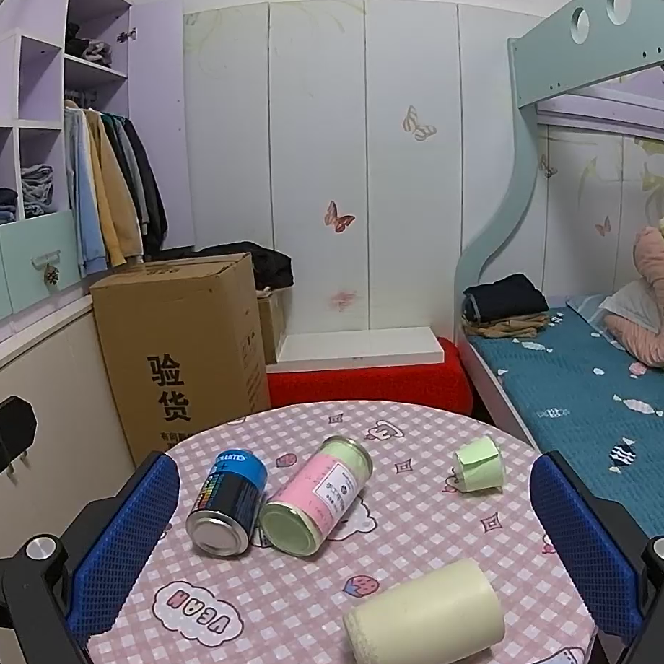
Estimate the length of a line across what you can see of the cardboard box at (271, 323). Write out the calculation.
Physical size ~ 27.4 cm
Edges: (270, 291), (273, 363)
Size in the image = sqrt((273 - 270)**2 + (363 - 291)**2) = 72 px
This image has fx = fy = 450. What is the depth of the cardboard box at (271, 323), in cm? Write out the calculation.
Depth = focal length * physical size / size in the image = 450 * 27.4 / 72 = 171.2 cm
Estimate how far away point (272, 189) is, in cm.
177.8
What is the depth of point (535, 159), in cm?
171.1
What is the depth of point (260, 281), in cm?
165.4
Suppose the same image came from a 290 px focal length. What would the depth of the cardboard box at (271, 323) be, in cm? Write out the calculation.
Depth = focal length * physical size / size in the image = 290 * 27.4 / 72 = 110.4 cm
